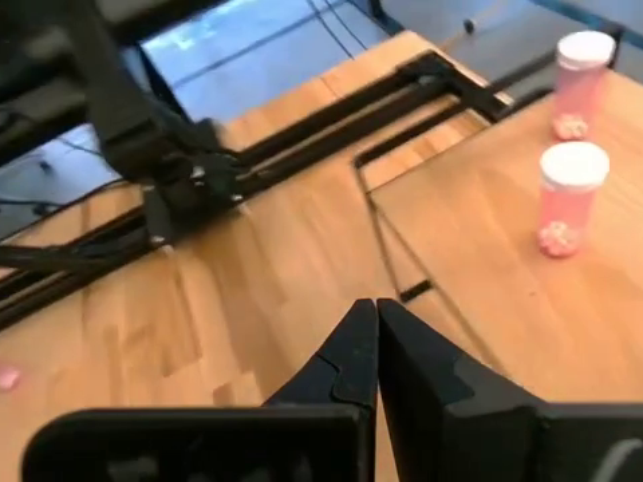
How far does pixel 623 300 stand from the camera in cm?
20.4

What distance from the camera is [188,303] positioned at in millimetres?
480

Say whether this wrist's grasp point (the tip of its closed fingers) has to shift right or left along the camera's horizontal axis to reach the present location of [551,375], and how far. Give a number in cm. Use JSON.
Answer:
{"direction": "right", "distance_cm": 9.1}

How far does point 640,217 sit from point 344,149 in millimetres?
375

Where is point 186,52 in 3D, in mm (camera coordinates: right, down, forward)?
(-877, -1231, 2869)

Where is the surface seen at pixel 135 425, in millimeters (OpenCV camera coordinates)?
(-15, 15, 35)

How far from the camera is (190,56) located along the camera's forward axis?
2809mm

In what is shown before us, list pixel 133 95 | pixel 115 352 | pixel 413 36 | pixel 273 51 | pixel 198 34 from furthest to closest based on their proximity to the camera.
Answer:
1. pixel 198 34
2. pixel 273 51
3. pixel 413 36
4. pixel 115 352
5. pixel 133 95

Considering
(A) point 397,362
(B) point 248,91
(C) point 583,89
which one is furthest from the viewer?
(B) point 248,91

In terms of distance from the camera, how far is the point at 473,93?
0.53 metres

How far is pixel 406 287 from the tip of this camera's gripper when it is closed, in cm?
31.1

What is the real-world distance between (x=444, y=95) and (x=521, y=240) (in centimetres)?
37.1

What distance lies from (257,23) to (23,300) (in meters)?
2.71

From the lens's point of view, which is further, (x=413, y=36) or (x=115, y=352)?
(x=413, y=36)

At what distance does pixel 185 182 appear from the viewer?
0.51 metres

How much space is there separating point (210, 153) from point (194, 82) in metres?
2.29

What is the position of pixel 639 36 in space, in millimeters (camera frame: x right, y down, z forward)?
(1309, -841, 1719)

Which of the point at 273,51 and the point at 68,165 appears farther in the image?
the point at 273,51

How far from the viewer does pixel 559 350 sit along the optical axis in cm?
20.0

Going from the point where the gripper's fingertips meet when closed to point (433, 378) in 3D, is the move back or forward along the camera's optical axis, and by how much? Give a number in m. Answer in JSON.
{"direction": "back", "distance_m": 0.043}

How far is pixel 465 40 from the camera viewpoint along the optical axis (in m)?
2.05

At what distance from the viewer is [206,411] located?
3.6cm

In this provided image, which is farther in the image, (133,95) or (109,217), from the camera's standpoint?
(109,217)

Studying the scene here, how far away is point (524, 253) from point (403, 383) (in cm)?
18.7

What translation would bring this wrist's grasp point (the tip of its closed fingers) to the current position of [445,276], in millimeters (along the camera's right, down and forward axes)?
(55, 1, 134)

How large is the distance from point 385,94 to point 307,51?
2034 millimetres

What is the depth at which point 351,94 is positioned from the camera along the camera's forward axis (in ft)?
1.94
